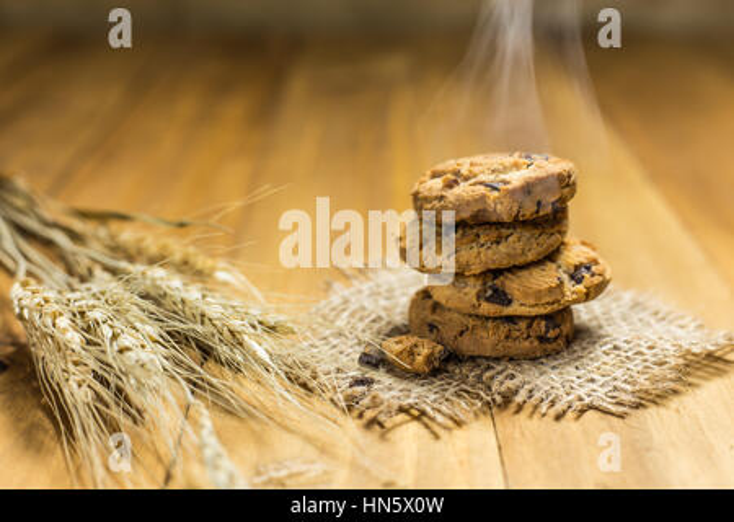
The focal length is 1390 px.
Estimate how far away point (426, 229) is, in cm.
47.6
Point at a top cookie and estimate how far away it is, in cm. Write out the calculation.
Location: (496, 186)
Opposite edges: (411, 193), (574, 181)
Apparent span = sqrt((574 - 411)^2 + (193 - 181)^2) = 163 px
Actual span: about 5.4 cm
Distance from the camera = focal length * actual span / apparent span = 1390 * 5.4 / 163 = 46.0 cm
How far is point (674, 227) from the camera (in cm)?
63.5
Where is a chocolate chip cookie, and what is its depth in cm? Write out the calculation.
Location: (530, 284)
Opposite edges: (437, 300), (609, 268)
Apparent span = sqrt((609 - 437)^2 + (300 - 268)^2) = 175 px
Actual span: about 5.9 cm
Distance from the camera = focal length * actual span / apparent span = 1390 * 5.9 / 175 = 46.9 cm
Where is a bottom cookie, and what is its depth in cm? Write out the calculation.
Location: (490, 330)
Opposite edges: (408, 318), (570, 340)
Apparent span = sqrt((570 - 408)^2 + (340 - 318)^2) = 163 px
Actual span: about 5.6 cm
Distance from the camera = focal length * actual span / apparent span = 1390 * 5.6 / 163 = 47.8 cm
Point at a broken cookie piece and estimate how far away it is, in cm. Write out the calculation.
Location: (413, 354)
Opposite edges: (382, 348), (442, 359)
Apparent span = sqrt((442 - 382)^2 + (359 - 348)^2) = 61 px
Actual span: about 2.1 cm
Distance from the camera = focal length * actual span / apparent span = 1390 * 2.1 / 61 = 47.9 cm
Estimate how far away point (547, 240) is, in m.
0.473
